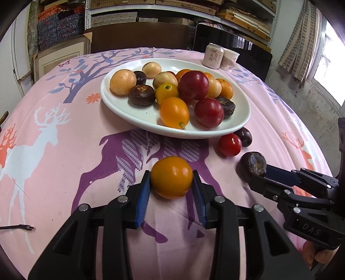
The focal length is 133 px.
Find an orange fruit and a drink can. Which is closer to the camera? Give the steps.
Orange fruit: at (171, 176), depth: about 9.8 cm
Drink can: at (213, 55), depth: about 36.5 cm
Comparison: 9.8 < 36.5
Answer: orange fruit
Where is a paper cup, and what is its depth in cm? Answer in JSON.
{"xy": [231, 59], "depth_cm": 37.9}
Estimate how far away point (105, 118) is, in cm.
17.3
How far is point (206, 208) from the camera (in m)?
0.072
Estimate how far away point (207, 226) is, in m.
0.063
